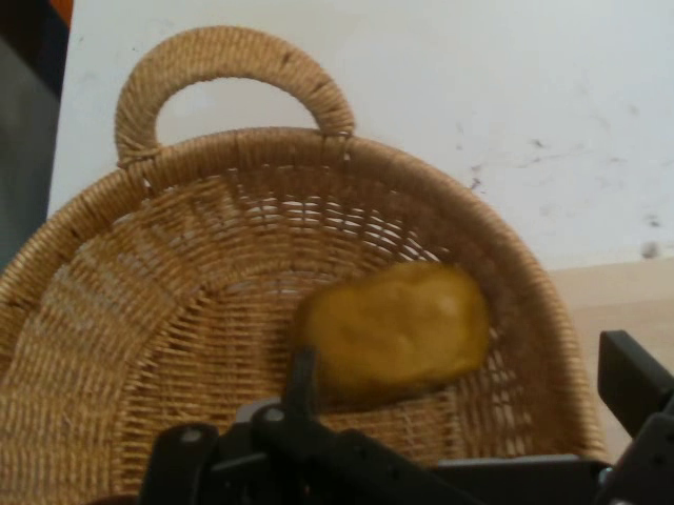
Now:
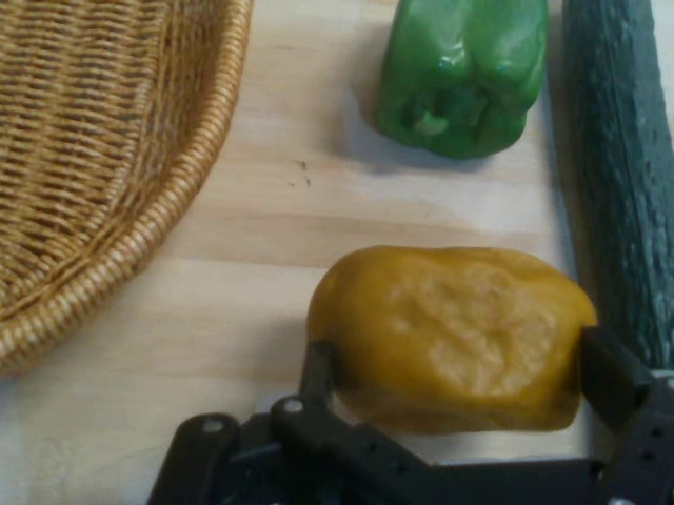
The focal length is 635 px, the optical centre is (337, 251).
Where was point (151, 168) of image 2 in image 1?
out of view
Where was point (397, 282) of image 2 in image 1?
moved
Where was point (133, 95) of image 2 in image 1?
out of view
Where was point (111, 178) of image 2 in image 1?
out of view
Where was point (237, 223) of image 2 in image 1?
out of view
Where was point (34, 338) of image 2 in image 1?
out of view
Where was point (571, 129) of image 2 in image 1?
out of view
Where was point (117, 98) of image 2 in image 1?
out of view
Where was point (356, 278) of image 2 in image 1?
moved
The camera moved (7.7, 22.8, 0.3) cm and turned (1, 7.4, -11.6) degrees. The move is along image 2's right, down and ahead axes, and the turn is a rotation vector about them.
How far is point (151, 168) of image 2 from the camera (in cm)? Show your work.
In image 1: out of view, so can't triangulate
Depth by eye ≈ 26.5 cm
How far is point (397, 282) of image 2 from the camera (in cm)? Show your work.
In image 1: it moved, so can't triangulate
Depth by eye ≈ 17.2 cm
